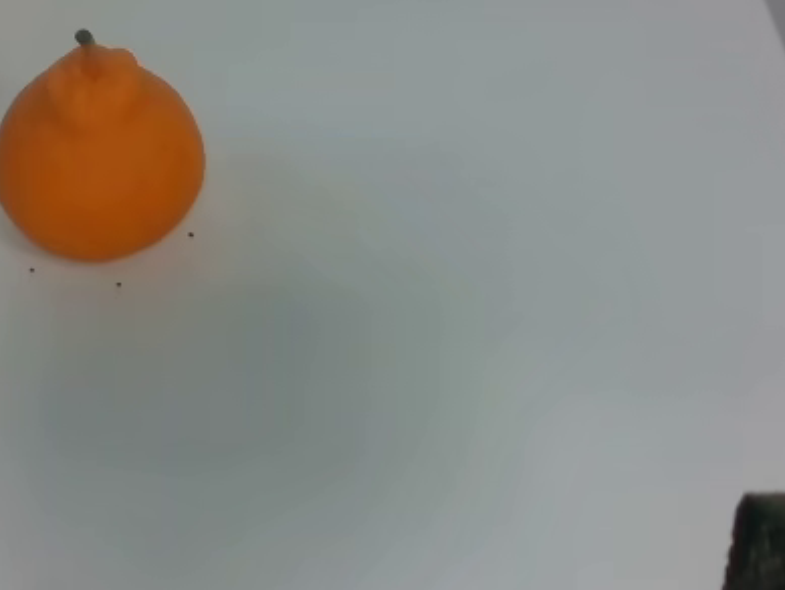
<question>Could you tell me the width of the orange near <97, 156>?</question>
<answer>0.077m</answer>
<question>What's the range from the camera to the orange near <97, 156>?</question>
<answer>0.445m</answer>
